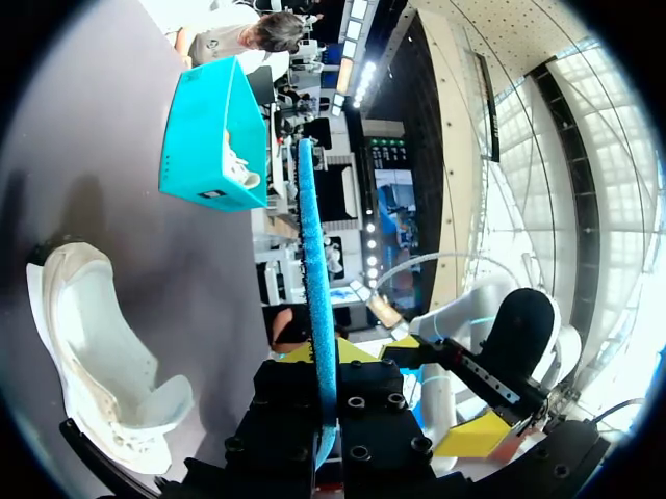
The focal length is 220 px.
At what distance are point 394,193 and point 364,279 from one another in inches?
112.23

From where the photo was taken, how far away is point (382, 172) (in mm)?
6459

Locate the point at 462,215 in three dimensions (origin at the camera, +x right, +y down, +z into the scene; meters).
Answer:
(3.446, -1.025, 4.971)

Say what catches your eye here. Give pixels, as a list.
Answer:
- insole (315, 271)
- shoe (104, 355)

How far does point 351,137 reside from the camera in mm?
6328

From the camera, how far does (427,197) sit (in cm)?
601.1

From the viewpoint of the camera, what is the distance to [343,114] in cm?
624.6

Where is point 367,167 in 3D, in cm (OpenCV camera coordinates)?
(115.5, -271.8, 644.8)

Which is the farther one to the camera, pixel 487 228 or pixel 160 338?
pixel 487 228

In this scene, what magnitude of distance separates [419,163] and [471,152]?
6.065 ft

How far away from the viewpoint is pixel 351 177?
6500mm

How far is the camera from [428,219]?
6040 mm

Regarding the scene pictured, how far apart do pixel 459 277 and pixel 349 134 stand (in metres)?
5.418

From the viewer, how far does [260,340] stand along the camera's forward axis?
0.873 meters

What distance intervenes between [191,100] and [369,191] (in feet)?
21.769

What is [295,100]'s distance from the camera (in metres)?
4.443

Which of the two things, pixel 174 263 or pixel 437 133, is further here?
pixel 437 133

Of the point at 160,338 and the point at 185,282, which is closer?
the point at 160,338
